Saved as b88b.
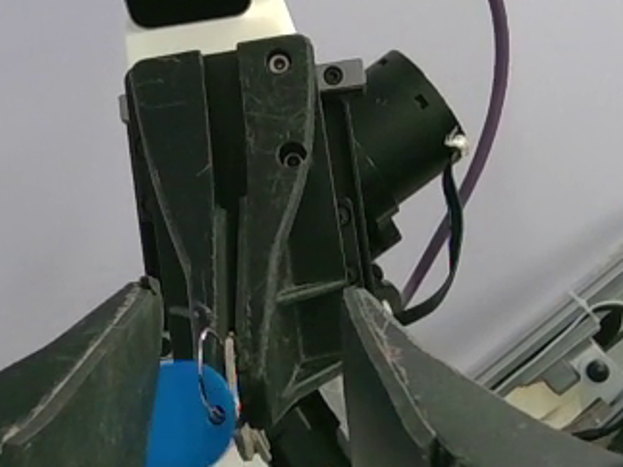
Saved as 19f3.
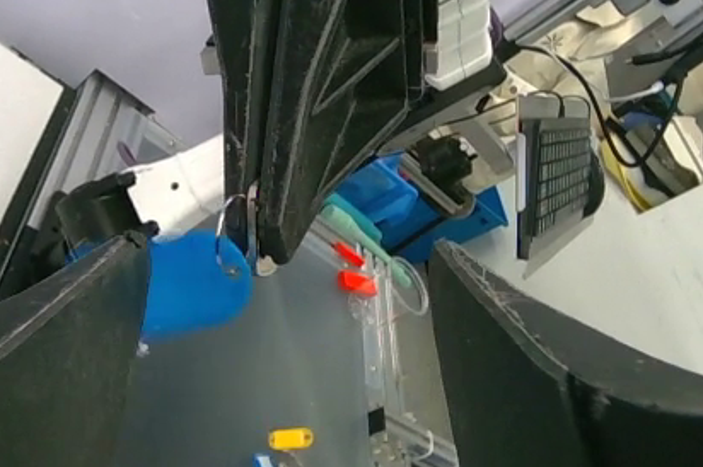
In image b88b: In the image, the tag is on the left.
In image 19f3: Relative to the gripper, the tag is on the left.
